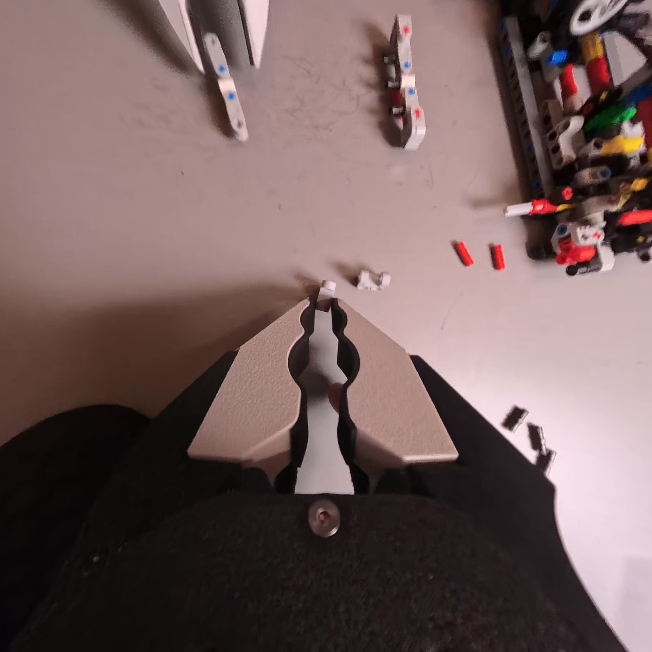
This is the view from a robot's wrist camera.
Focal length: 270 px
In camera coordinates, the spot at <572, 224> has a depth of 0.16 metres.
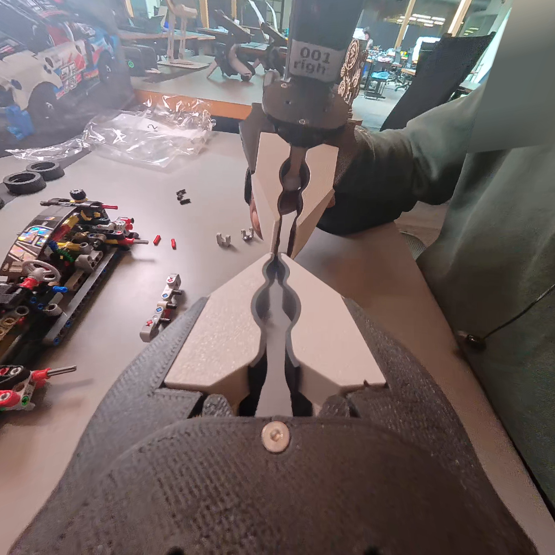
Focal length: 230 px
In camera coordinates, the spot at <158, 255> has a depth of 0.28 metres.
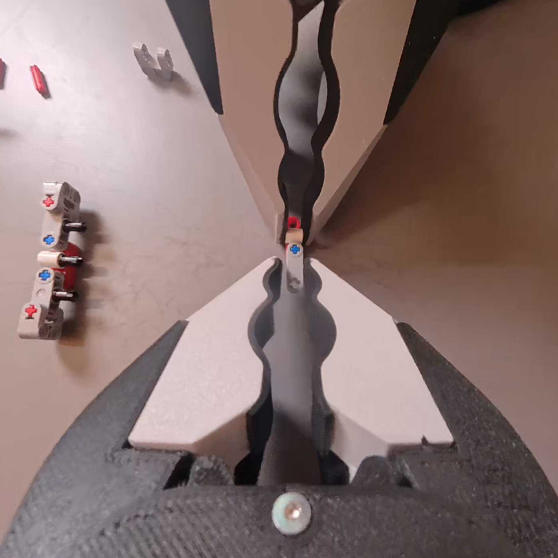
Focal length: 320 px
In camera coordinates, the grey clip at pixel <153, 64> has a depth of 0.18 metres.
